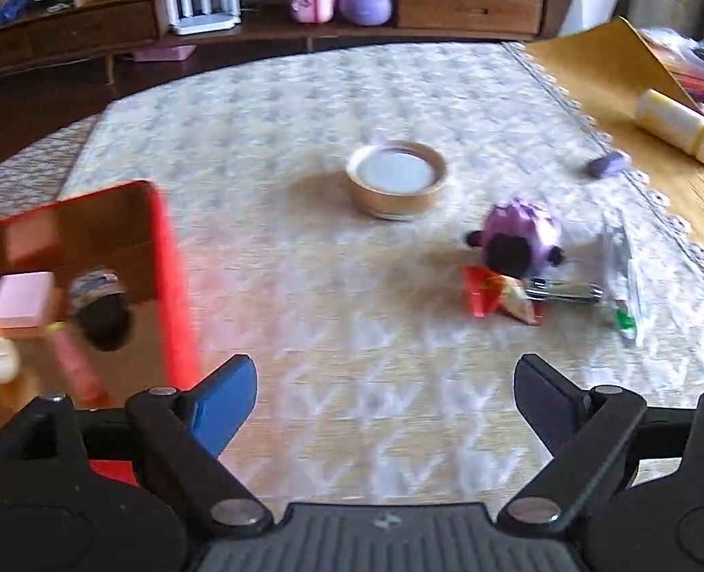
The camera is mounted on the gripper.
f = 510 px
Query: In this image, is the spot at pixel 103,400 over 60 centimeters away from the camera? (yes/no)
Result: no
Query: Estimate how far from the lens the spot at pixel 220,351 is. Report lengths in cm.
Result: approx. 29.7 centimeters
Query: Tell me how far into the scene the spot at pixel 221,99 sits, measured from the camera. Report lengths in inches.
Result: approx. 20.4 inches
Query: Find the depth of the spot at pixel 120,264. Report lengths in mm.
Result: approx. 338 millimeters
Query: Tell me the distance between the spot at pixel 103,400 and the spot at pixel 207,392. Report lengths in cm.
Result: approx. 20.0 centimeters
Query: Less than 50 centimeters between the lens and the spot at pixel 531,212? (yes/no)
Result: yes
